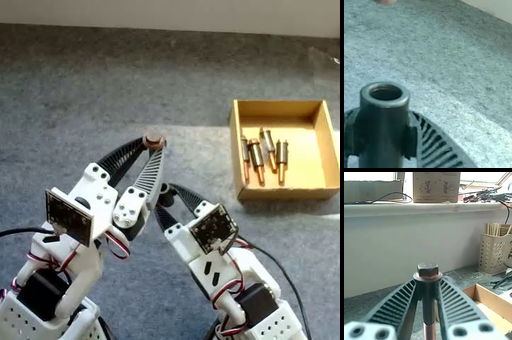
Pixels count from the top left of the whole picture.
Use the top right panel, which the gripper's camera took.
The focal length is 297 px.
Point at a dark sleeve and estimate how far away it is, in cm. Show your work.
Position in the image: (381, 134)
Opposite edges: (353, 131), (409, 131)
Size in pixels = 409 − 353 = 56 px
True size ≈ 2.0 cm
Depth = focal length × true size / size in pixels = 297 × 2.0 / 56 = 10.6 cm
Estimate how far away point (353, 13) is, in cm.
41.7
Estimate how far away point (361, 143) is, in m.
0.111
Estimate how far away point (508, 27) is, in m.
0.462
